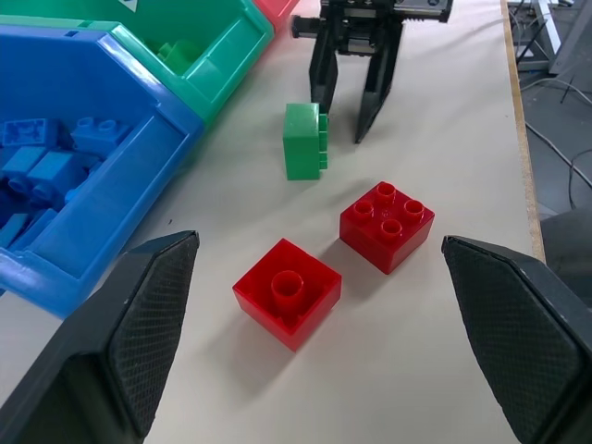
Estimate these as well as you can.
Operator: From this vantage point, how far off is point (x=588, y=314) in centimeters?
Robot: 6.3 cm
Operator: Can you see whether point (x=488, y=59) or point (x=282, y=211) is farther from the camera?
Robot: point (x=488, y=59)
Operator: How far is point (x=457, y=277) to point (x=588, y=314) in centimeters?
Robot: 3.6 cm
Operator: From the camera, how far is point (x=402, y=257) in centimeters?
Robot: 17.7 cm
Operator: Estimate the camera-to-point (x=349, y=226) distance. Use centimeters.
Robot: 17.6 cm
